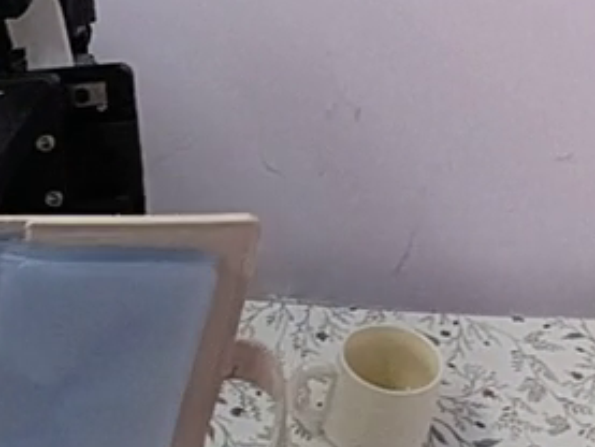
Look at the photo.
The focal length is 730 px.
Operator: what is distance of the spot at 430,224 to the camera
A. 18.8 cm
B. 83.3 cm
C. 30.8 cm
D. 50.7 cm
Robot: B
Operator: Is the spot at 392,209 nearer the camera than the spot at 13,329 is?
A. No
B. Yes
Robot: A
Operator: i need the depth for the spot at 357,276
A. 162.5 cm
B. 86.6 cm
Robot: B
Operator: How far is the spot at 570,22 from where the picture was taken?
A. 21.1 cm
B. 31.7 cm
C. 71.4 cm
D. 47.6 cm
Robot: C
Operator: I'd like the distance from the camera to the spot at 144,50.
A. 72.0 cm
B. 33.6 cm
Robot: A
